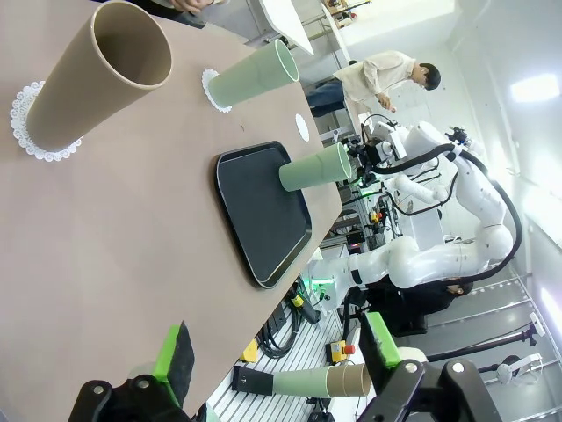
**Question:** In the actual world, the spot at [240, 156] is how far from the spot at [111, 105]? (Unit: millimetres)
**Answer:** 400

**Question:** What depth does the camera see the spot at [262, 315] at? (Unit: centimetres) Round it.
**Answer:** 55

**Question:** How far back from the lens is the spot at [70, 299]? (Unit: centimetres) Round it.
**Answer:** 26

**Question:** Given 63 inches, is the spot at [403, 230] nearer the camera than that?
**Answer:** no

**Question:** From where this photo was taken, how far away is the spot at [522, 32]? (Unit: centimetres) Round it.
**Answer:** 223

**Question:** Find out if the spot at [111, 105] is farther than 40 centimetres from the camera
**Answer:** no

